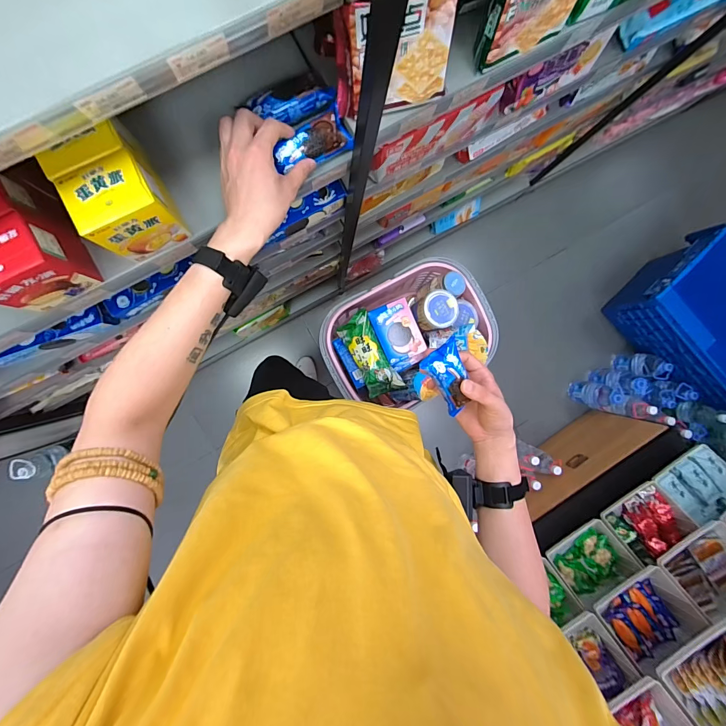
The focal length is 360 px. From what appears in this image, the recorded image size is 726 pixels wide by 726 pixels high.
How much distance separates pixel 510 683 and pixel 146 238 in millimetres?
550

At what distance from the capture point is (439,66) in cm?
44.3

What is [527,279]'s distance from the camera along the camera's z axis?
1.821 meters

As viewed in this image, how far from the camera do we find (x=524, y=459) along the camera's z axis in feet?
4.763

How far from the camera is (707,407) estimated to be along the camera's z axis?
5.191 ft

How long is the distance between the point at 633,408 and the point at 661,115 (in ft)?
4.024

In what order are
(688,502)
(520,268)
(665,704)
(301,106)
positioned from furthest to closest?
1. (520,268)
2. (688,502)
3. (665,704)
4. (301,106)

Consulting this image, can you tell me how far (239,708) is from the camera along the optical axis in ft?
0.618

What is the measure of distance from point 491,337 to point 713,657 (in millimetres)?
915

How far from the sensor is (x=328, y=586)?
254 millimetres

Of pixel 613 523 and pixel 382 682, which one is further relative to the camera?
pixel 613 523

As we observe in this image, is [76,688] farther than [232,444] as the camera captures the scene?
No

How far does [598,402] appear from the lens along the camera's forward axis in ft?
5.353

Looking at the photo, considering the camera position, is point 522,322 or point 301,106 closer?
point 301,106

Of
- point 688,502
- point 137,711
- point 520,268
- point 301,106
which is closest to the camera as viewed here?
point 137,711

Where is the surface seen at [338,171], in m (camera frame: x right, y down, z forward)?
(-0.035, -0.271, 0.515)

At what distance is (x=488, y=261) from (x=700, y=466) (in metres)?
1.148

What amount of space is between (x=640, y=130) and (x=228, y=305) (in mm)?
1880

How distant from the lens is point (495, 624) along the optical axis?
10.61 inches

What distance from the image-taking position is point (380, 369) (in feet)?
2.769

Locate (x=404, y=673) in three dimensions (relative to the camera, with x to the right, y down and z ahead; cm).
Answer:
(2.3, 17.3, 20.2)

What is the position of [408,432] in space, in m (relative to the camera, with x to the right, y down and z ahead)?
(0.072, 0.110, 0.571)

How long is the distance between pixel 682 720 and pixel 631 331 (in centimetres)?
133.1
